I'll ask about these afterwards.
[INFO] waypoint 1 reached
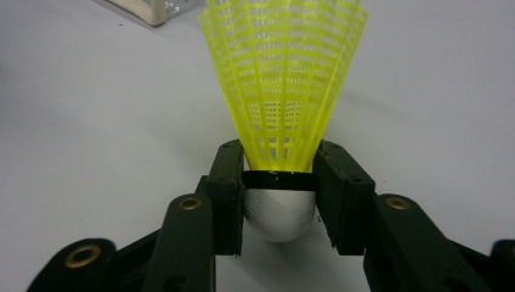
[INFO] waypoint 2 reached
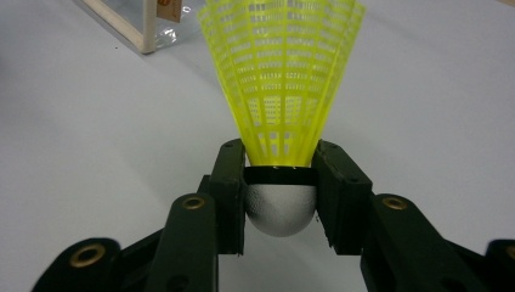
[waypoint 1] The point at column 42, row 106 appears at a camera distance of 5.9 inches.
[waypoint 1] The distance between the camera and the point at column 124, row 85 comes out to 6.2 inches.
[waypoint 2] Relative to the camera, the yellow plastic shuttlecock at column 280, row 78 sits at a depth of 2.7 inches.
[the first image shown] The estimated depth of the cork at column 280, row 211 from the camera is 3.0 inches.
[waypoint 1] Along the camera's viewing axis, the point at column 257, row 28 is 2.8 inches out.
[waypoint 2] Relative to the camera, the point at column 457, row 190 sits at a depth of 6.2 inches.
